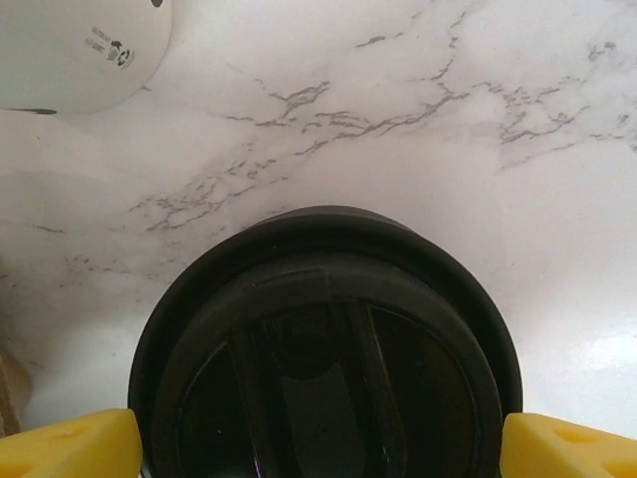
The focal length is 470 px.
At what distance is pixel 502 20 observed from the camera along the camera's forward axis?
0.462 feet

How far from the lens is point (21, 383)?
14.6 centimetres

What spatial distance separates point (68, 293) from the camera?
0.150 metres

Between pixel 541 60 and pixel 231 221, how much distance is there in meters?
0.107

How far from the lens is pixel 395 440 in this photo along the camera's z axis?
90 mm

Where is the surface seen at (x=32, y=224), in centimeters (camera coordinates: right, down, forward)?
(-9.2, -0.5, 14.8)

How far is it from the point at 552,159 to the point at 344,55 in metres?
0.072

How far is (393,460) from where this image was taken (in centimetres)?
9.0

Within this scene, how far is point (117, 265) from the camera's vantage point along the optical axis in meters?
0.149

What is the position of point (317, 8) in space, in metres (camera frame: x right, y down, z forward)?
(0.000, -0.069, 0.141)

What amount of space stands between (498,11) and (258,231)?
104mm

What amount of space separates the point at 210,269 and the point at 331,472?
0.048 m

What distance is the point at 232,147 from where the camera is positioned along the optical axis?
0.476ft

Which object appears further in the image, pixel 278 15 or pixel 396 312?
pixel 278 15

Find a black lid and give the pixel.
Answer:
[324,370]

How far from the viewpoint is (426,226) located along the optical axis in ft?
0.481

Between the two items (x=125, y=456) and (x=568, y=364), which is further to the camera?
(x=568, y=364)

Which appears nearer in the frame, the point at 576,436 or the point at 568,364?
the point at 576,436
